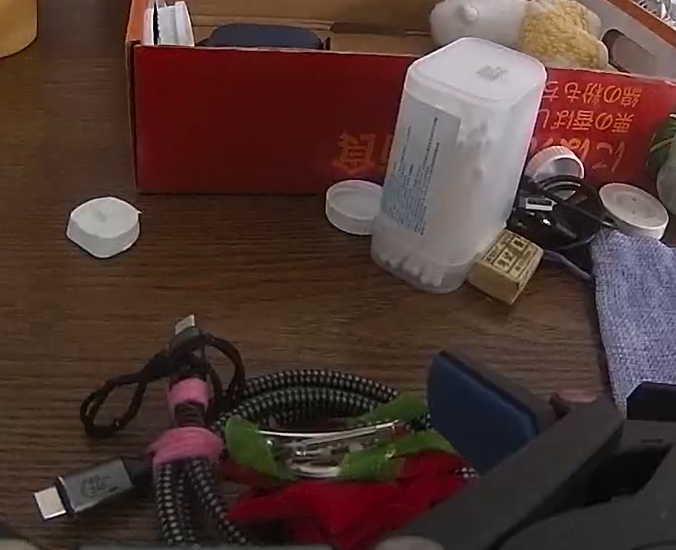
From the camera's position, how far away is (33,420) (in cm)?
19.3

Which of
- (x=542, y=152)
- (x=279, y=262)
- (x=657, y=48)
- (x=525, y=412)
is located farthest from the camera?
(x=657, y=48)

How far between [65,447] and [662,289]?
0.241m

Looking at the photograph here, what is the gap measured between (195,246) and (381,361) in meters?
0.089

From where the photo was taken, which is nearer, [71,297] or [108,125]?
[71,297]

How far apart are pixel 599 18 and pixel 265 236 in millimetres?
307

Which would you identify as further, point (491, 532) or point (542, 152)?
point (542, 152)

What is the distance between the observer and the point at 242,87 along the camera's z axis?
0.263 meters

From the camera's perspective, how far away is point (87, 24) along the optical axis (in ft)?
1.468

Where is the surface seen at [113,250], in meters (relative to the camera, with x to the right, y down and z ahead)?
(-0.086, -0.009, 0.257)

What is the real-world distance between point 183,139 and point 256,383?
0.120 m

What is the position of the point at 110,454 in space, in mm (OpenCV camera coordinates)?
(-65, 54, 190)

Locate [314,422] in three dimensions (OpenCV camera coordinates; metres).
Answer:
(-0.006, 0.044, 0.203)

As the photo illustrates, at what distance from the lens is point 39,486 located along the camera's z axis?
0.176 meters

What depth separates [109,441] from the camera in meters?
0.194

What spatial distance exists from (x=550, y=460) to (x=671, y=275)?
232 mm

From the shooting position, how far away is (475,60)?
248mm

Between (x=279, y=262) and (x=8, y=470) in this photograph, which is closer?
(x=8, y=470)

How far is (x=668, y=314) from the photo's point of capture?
0.264 metres

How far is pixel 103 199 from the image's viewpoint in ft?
0.884

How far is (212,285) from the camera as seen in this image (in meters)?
0.253

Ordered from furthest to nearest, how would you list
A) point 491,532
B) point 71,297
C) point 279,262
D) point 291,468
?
point 279,262, point 71,297, point 291,468, point 491,532

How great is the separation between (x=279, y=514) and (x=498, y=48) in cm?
19.6
